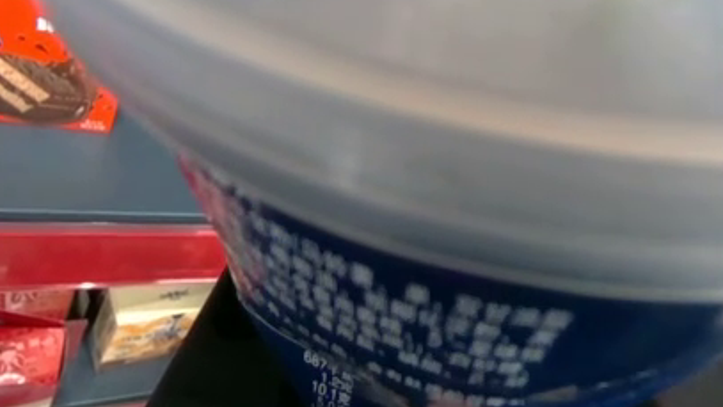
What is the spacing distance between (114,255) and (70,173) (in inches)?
2.30

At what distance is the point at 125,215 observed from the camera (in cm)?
37.5

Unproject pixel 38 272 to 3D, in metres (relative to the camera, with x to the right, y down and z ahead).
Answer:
(-0.192, 0.041, 0.360)

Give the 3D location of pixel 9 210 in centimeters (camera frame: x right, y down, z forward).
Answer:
(-20.1, 0.4, 34.7)

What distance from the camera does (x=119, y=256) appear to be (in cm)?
37.8

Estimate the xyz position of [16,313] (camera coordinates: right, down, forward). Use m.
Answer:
(-0.349, 0.111, 0.619)

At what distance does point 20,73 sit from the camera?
36.0 centimetres

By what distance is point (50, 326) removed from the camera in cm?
62.9

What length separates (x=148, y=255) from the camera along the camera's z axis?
387 mm

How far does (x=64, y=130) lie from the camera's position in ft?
1.290

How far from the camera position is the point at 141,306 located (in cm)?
65.2

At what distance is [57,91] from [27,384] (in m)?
0.364

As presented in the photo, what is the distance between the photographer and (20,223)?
1.140 feet

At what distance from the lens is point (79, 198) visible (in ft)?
1.213
